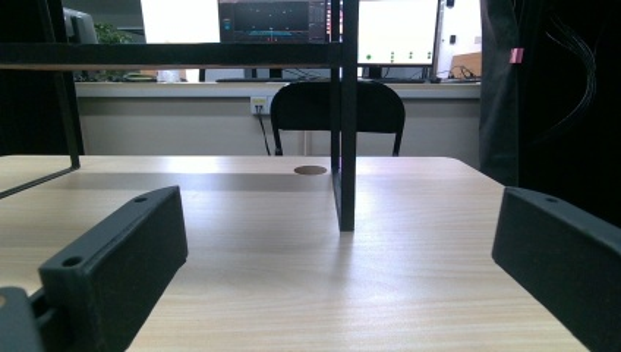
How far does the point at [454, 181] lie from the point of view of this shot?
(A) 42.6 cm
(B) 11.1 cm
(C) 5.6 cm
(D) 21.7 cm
A
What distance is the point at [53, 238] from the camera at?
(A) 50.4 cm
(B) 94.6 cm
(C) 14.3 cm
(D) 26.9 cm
D
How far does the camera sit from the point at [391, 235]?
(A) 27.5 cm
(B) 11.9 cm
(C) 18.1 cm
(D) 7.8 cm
A
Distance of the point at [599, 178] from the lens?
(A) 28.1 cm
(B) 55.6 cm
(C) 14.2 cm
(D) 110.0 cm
D
